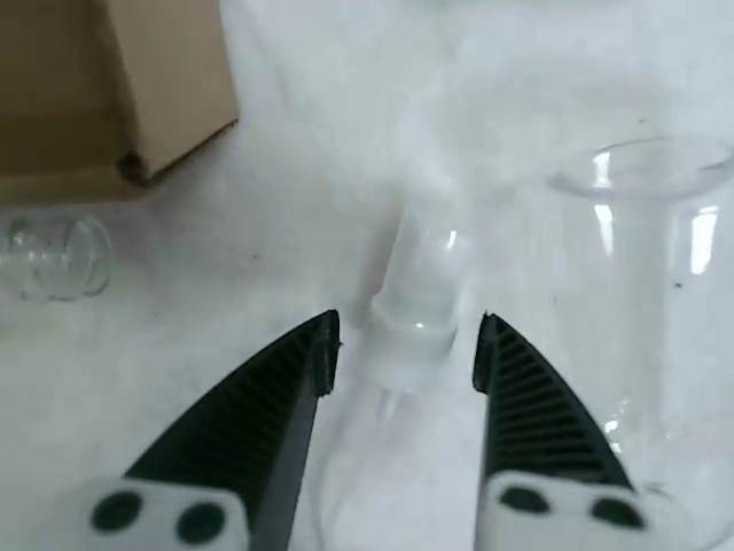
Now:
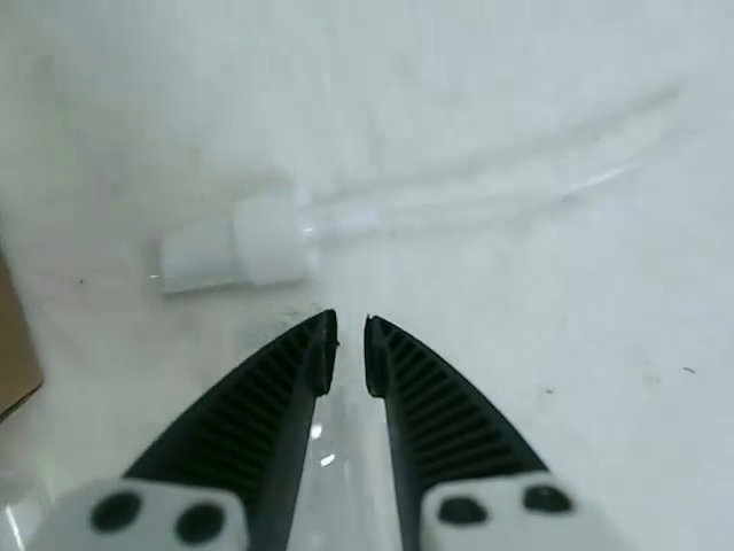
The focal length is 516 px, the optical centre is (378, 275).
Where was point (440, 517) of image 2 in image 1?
on the gripper
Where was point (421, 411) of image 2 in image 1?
on the gripper
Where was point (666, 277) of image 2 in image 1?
out of view
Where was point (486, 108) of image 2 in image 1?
out of view
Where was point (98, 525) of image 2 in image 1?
on the gripper
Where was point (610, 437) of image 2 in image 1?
out of view
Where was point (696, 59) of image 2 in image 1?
out of view
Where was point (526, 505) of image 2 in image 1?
on the gripper
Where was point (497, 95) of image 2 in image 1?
out of view
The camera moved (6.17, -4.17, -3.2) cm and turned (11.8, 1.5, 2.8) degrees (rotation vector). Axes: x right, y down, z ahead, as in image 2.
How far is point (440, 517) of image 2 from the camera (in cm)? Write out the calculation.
Same point in image 1: it moves with the camera, so can't triangulate
Depth ~ 7.4 cm
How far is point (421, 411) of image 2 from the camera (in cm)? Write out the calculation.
Same point in image 1: it moves with the camera, so can't triangulate
Depth ~ 10.3 cm
